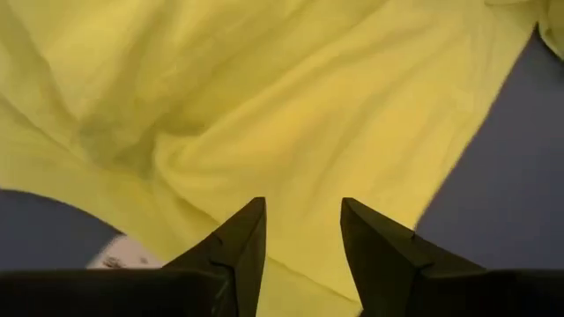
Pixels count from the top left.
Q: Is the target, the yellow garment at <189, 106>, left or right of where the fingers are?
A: Left!
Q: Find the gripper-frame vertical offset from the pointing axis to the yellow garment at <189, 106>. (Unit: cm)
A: You'd move 3 cm up.
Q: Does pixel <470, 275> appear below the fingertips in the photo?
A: Yes.
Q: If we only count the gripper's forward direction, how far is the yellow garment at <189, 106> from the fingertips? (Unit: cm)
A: Looks like 7 cm.
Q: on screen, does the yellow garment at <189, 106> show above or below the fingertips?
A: In the picture, the yellow garment at <189, 106> is above the fingertips.
